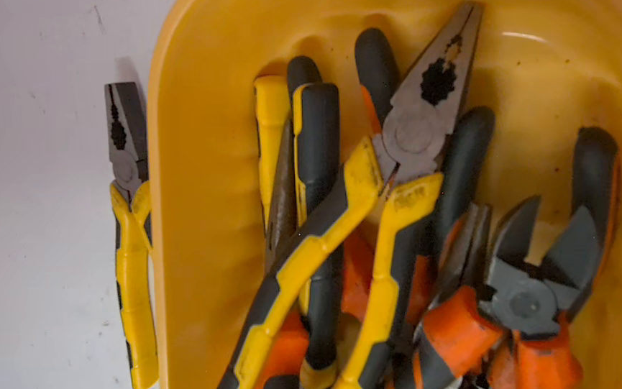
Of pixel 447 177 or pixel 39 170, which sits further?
pixel 39 170

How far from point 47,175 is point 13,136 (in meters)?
0.05

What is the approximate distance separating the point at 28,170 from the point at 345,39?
0.921ft

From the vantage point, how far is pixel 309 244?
175 millimetres

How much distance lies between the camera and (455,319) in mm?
154

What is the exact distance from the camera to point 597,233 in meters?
0.14

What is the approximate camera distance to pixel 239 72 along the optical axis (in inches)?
8.45

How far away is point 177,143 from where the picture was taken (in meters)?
0.20

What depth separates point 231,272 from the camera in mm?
231

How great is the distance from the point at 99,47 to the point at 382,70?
0.673 ft

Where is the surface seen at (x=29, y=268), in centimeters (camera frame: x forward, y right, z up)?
(39.8, -21.8, -5.4)

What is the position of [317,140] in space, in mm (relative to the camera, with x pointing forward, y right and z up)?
(178, 3, 19)

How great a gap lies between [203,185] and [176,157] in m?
0.02

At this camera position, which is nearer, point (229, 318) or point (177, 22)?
point (177, 22)

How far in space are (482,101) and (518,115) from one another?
14 millimetres

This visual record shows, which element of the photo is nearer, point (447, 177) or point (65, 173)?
point (447, 177)

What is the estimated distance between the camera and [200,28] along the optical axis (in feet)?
0.62

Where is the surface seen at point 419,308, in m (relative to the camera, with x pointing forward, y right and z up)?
(0.171, 0.039, -0.038)

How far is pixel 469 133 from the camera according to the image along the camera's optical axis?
160 millimetres

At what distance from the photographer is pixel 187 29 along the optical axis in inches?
7.39

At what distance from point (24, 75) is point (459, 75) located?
1.052 ft

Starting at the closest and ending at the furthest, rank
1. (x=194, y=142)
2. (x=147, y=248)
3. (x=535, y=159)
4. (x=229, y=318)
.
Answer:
1. (x=535, y=159)
2. (x=194, y=142)
3. (x=229, y=318)
4. (x=147, y=248)

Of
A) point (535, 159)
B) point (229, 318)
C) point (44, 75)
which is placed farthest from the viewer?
point (44, 75)
